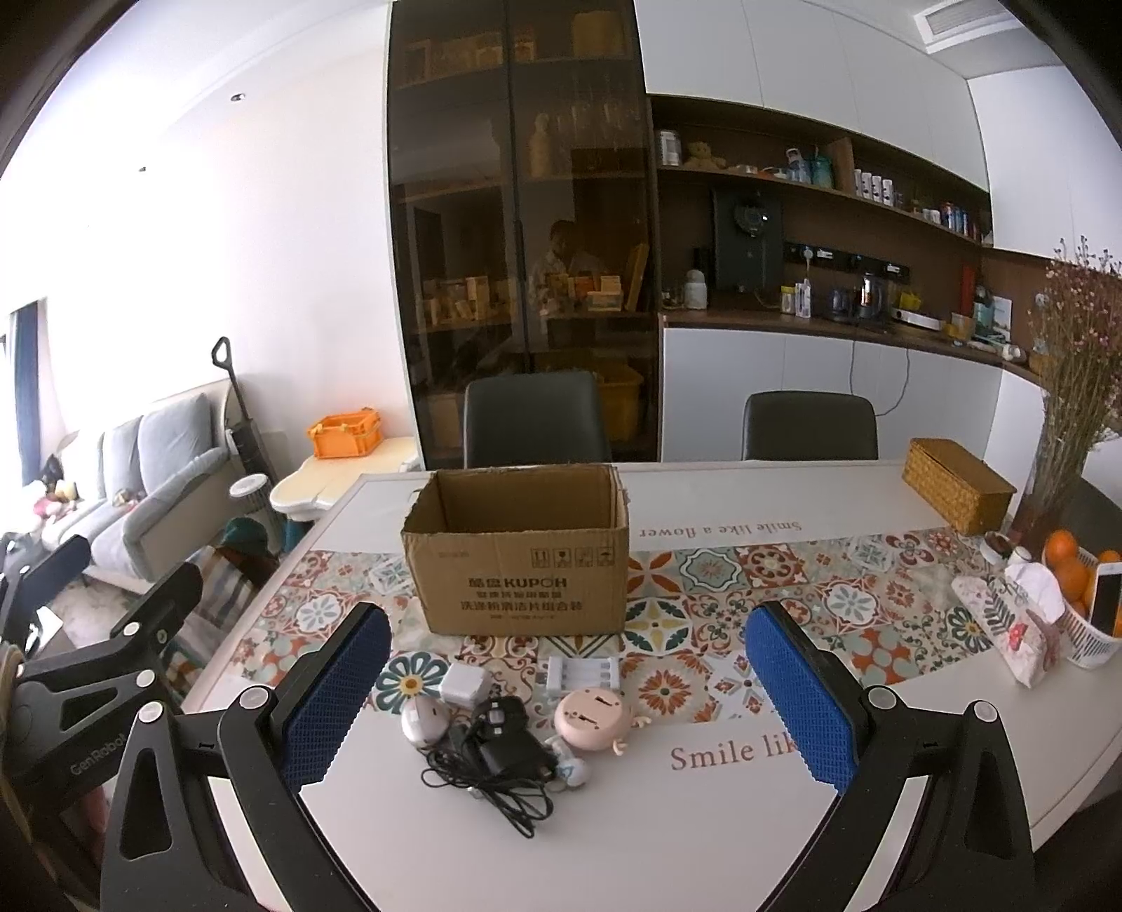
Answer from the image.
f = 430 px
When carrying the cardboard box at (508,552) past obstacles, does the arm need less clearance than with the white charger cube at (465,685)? no
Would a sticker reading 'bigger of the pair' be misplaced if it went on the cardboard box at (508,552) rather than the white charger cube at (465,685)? no
